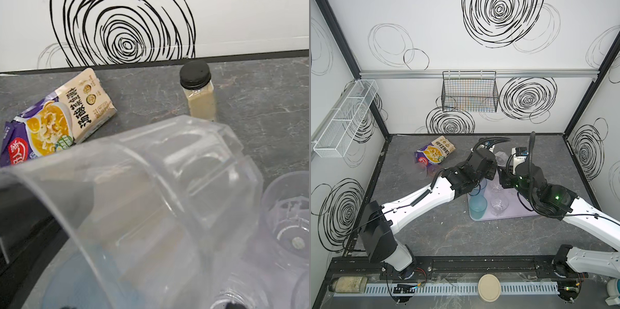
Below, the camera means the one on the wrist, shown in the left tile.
Q: What's the depth of the spot at (105, 49) in this frame (millimetres)?
A: The spot at (105, 49) sits about 663 mm away.
Q: depth check: the spot at (157, 37) vs the spot at (18, 43), which is farther
A: The spot at (18, 43), I'd say.
Q: Which is the more faraway one, the spot at (183, 70) or the spot at (288, 246)?
A: The spot at (183, 70) is further.
Q: Need depth of the spot at (146, 26) from the camera. In millimetres, please.
A: Roughly 600 mm.
Q: what depth is the spot at (176, 26) at
In millimetres, please.
A: Maybe 583 mm.
